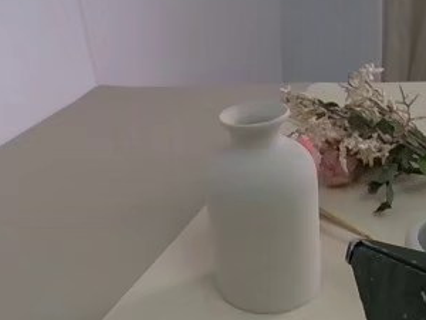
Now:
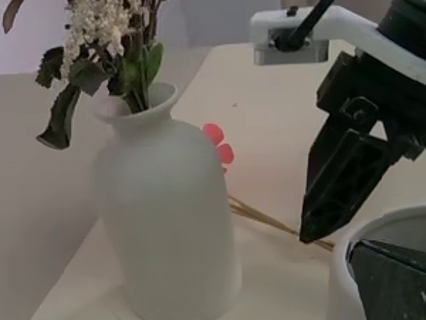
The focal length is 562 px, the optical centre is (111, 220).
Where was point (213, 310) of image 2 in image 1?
[293, 303]
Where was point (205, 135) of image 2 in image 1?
[305, 151]
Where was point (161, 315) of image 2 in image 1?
[246, 300]
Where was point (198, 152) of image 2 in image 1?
[300, 162]
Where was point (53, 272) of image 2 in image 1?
[150, 256]
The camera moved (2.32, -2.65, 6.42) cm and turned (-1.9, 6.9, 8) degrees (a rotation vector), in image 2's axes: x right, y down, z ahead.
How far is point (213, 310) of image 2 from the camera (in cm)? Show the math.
Same point in image 1: (293, 303)
Lens distortion: small
Corrected for the turn = (293, 303) rotated by (1.9, -6.9, -8) degrees = (228, 261)
Parallax in y = 261 - 310 = -49 px
Pixels from centre = 261 - 220 = 41 px
Depth = (focal length * move down - pixels from centre * move ahead) / parallax = (562 * (-2.65) - 41 * 6.42) / (-49) = (-1489.3 - 263.22) / (-49) = -1752.52 / (-49) = 35.8 cm
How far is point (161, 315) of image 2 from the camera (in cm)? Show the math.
Same point in image 1: (246, 300)
Lens distortion: small
Corrected for the turn = (246, 300) rotated by (1.9, -6.9, -8) degrees = (184, 265)
Parallax in y = 265 - 315 = -50 px
Pixels from centre = 265 - 220 = 45 px
Depth = (focal length * move down - pixels from centre * move ahead) / parallax = (562 * (-2.65) - 45 * 6.42) / (-50) = (-1489.3 - 288.9) / (-50) = -1778.2 / (-50) = 35.6 cm
